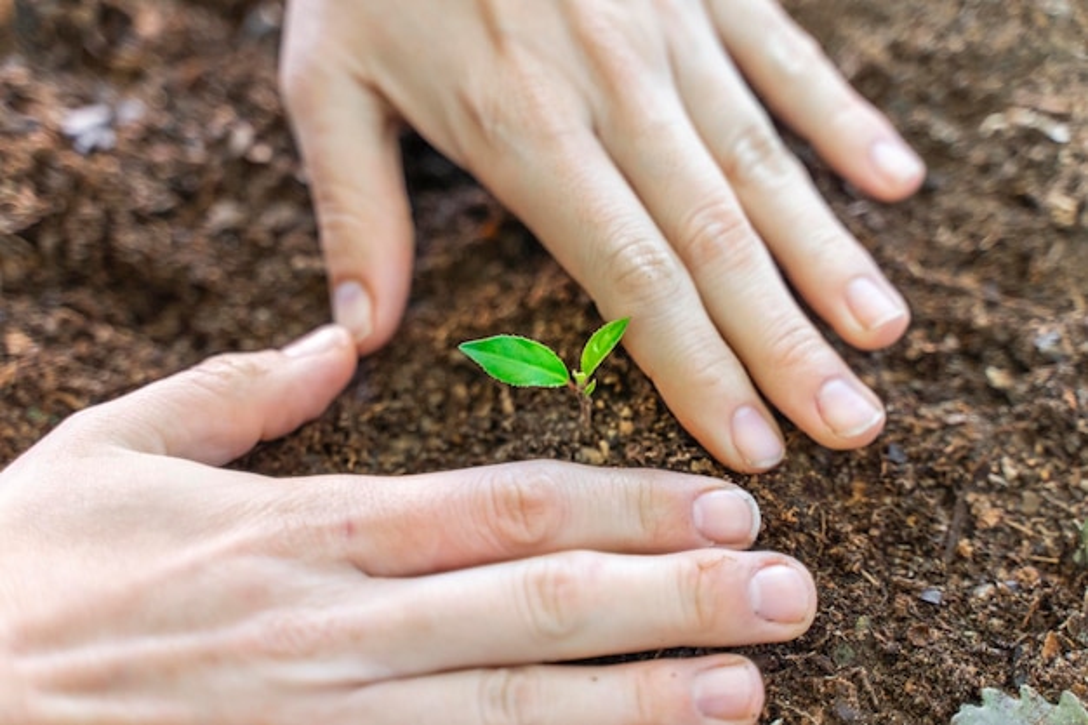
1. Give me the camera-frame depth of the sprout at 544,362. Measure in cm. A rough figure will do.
About 25 cm.
